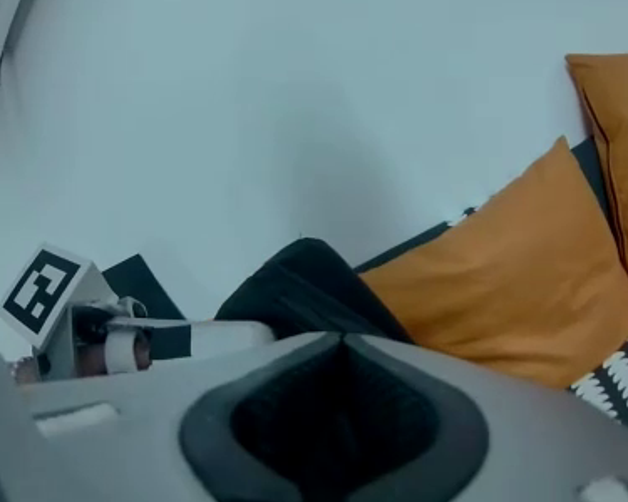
How far off is the point at x=173, y=210 from whoever took this picture in centimetres? No need to be exact. Don't use digits.
Seventy-five centimetres.
Distance of the point at x=300, y=30 from the lens in centimetres? No need to be exact. Don't use digits.
Forty-four centimetres.
The point at x=300, y=30 and the point at x=380, y=275: distance in centimetres? No need to be exact. Don't use digits.
Fifty-six centimetres.
